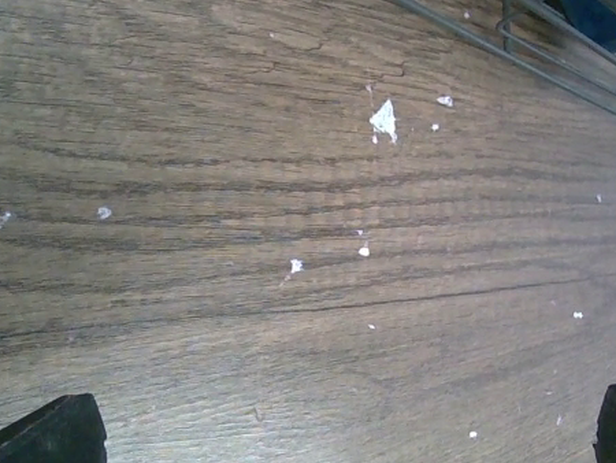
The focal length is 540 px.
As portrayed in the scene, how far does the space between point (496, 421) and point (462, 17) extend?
0.20 meters

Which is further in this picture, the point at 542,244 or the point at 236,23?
the point at 542,244

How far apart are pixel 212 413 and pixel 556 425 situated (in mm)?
194

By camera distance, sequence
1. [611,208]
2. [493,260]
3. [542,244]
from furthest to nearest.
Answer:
[611,208] > [542,244] > [493,260]

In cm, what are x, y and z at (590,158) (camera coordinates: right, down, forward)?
(17.7, -4.6, 32.2)

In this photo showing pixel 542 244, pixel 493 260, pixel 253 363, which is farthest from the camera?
pixel 542 244

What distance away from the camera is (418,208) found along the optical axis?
23.5cm

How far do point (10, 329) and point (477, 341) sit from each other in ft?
0.62

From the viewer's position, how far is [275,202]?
0.20 metres

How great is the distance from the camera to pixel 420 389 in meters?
0.23

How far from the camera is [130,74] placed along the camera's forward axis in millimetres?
173

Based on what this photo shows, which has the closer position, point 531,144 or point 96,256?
point 96,256

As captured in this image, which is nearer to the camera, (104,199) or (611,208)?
(104,199)

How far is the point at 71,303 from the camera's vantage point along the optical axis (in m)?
0.16

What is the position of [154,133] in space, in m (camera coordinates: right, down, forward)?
(-0.049, -0.031, 0.175)

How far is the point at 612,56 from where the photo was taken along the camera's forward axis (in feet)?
1.06

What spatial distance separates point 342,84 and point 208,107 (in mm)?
61

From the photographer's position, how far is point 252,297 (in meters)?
0.19

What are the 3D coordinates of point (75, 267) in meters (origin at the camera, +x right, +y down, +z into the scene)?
(-0.067, 0.010, 0.159)

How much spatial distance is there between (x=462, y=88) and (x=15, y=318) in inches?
8.40

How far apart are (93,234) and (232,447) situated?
3.20 inches

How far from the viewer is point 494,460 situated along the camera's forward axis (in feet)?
0.81

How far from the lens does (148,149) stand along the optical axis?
6.85 inches
